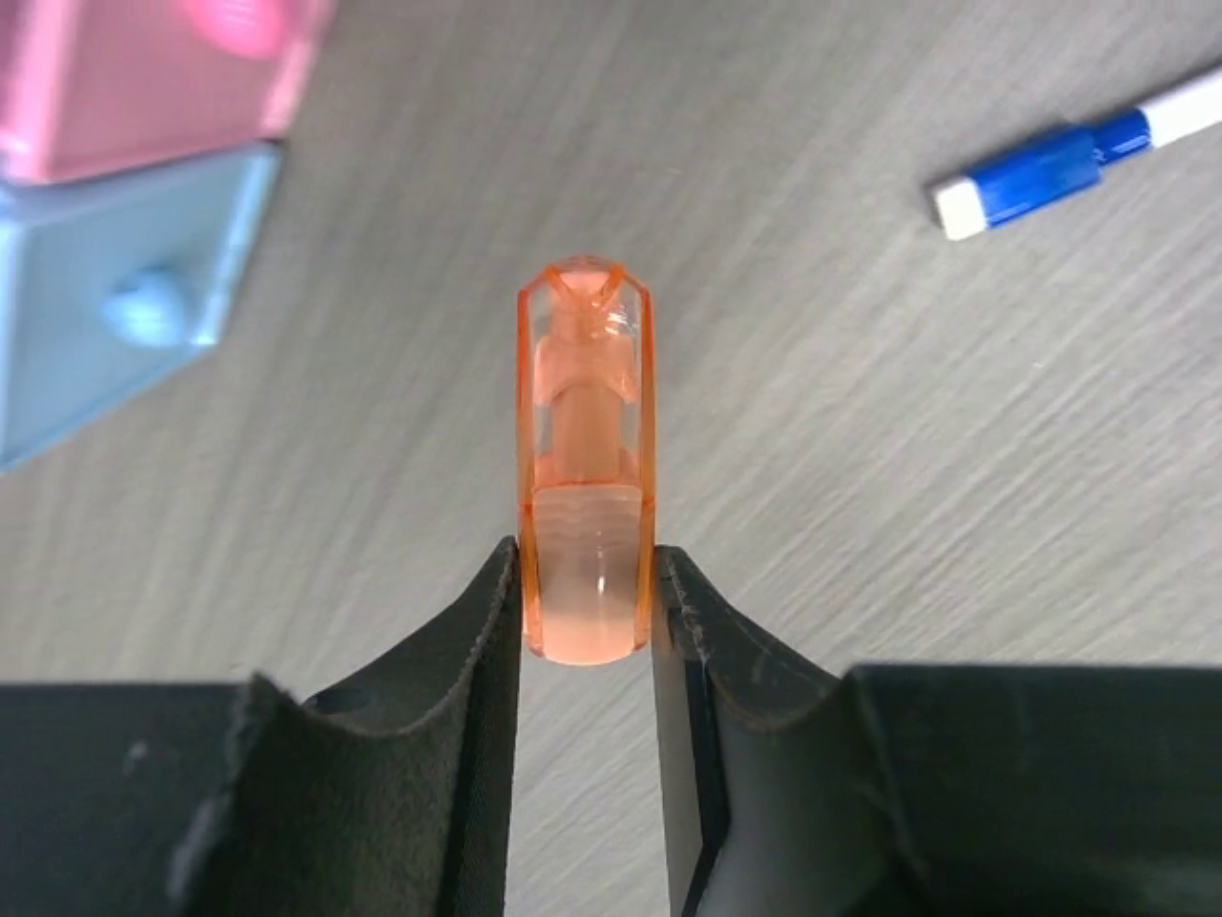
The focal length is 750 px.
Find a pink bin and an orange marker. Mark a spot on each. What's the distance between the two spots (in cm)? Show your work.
Pink bin: at (132, 77), depth ~ 13.9 cm
Orange marker: at (585, 432), depth ~ 13.8 cm
Difference across the image ~ 10.8 cm
Depth difference = 13.9 - 13.8 = 0.1 cm
Straight-line distance = sqrt(difference across the image**2 + depth difference**2) = sqrt(10.8**2 + 0.1**2) = 10.8 cm
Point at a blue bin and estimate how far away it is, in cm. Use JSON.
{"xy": [115, 287], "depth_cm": 17.1}
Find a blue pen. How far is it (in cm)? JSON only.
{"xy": [1070, 165], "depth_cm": 15.3}
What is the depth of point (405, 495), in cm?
24.4
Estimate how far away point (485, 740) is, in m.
0.081
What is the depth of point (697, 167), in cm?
17.9
